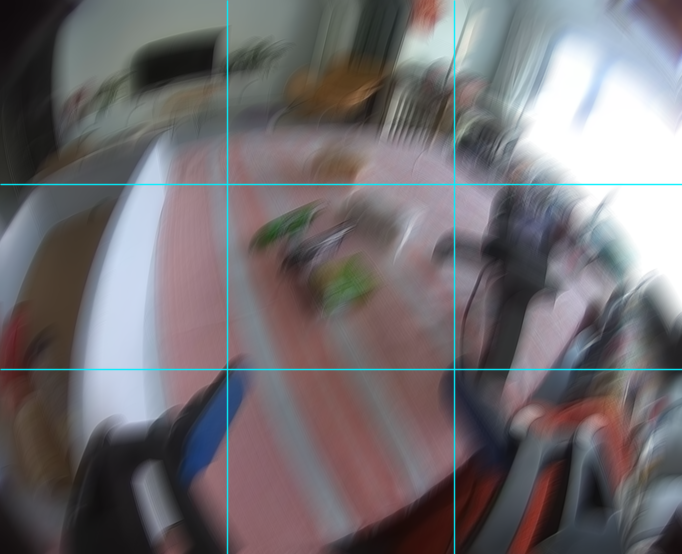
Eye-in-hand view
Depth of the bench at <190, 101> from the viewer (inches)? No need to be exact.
62 inches
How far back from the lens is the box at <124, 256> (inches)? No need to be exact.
7 inches
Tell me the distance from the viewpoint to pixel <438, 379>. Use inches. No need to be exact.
10 inches
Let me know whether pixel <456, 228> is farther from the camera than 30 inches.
no
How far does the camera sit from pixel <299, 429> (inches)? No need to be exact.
8 inches
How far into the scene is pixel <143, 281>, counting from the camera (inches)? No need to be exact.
8 inches
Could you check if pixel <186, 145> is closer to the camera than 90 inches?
yes
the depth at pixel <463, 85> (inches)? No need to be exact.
74 inches
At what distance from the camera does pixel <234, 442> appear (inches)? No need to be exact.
7 inches
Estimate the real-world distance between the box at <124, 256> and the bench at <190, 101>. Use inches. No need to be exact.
98 inches
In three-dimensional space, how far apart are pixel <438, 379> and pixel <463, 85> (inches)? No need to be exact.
119 inches
